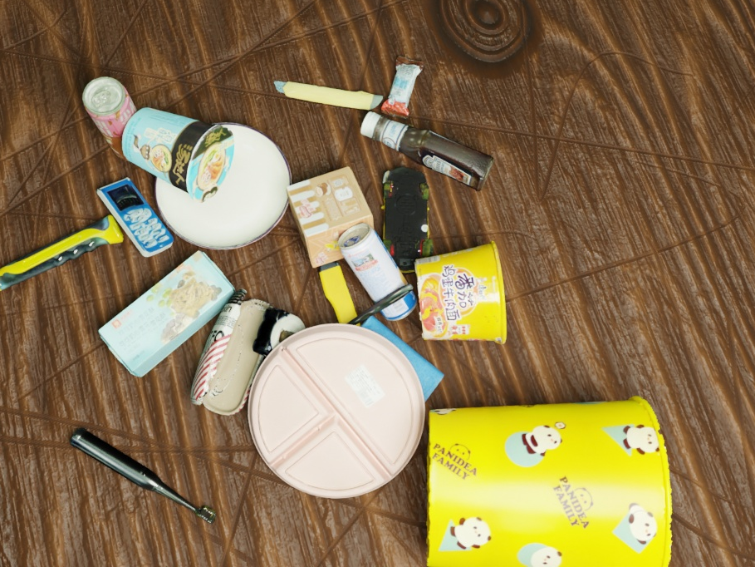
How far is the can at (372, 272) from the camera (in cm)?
101.7
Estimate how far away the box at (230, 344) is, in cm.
101.4
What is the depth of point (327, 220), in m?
1.01
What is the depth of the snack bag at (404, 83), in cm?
115.4
